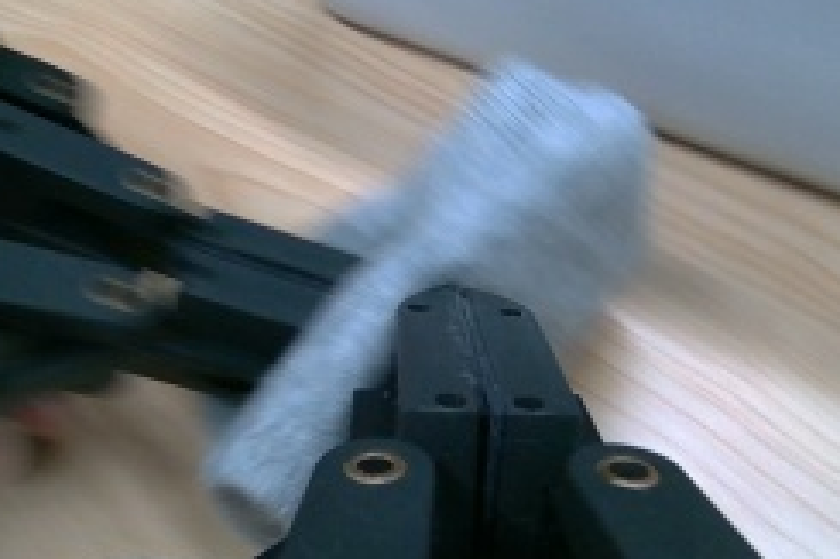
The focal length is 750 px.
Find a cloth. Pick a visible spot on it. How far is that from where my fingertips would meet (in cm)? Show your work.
Where the fingertips would meet: at (455, 369), depth ≈ 11.2 cm
Cloth: at (529, 173), depth ≈ 9.5 cm
Forward = object depth - fingertip depth = 9.5 - 11.2 = -1.7 cm
Right of the fingertips ≈ 0.8 cm
Down from the fingertips ≈ -2.6 cm
Total distance = √(forward² + right² + down²) = √((-1.7)² + 0.8² + (-2.6)²) = 3.2 cm
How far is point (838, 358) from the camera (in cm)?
13.4
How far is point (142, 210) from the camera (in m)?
0.104
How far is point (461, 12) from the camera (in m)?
0.186
